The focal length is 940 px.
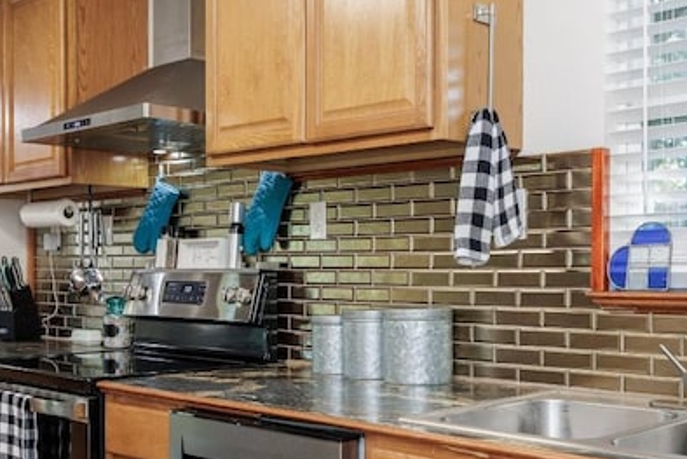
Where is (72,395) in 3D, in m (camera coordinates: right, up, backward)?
(-0.74, -0.45, -2.61)

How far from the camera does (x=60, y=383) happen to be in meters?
2.67

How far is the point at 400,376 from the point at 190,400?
53 cm

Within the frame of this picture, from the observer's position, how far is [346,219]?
2.89 meters

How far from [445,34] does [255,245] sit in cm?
115

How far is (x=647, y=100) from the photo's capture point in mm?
2229

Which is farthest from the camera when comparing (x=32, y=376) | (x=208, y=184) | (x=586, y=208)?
(x=208, y=184)

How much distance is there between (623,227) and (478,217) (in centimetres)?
36

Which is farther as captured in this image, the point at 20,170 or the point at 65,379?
the point at 20,170

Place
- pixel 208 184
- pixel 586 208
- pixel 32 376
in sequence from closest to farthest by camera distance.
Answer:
pixel 586 208 < pixel 32 376 < pixel 208 184

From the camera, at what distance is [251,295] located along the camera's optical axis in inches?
116

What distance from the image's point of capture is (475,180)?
2209 millimetres

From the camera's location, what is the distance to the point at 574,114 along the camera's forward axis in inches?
91.7

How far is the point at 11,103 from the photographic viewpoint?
3.84 meters

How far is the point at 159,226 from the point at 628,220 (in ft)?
6.00

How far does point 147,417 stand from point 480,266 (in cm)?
95

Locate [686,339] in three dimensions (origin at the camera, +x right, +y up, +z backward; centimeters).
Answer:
(77, -25, -207)

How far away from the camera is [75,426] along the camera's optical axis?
2.61 m

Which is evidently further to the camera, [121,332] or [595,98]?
[121,332]

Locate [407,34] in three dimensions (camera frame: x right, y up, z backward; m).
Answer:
(0.15, 0.46, -2.27)

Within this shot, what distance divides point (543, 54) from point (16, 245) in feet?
9.09

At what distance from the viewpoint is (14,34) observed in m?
3.82

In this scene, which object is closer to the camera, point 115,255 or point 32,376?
point 32,376
